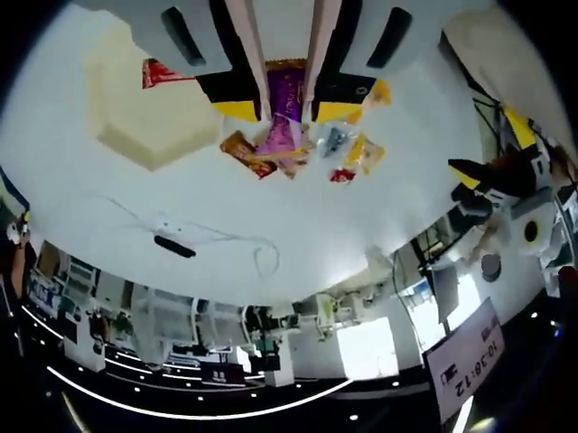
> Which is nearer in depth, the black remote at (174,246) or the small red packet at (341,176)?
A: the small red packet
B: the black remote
A
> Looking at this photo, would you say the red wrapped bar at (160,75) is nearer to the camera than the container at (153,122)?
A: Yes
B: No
A
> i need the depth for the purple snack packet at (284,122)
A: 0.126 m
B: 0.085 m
A
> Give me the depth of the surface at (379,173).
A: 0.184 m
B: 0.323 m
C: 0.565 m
B
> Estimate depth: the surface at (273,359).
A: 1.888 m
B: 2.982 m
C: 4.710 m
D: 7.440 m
B
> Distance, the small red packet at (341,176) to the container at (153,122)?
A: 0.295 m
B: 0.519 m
A
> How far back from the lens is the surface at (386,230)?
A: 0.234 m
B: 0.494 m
B
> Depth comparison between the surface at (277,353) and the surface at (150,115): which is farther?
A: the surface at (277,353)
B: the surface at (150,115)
A
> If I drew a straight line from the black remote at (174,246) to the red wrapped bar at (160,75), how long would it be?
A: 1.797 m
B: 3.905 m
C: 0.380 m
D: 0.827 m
C
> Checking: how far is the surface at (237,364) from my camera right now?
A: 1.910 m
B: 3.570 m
A
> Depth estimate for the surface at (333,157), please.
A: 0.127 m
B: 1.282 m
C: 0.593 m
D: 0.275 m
D
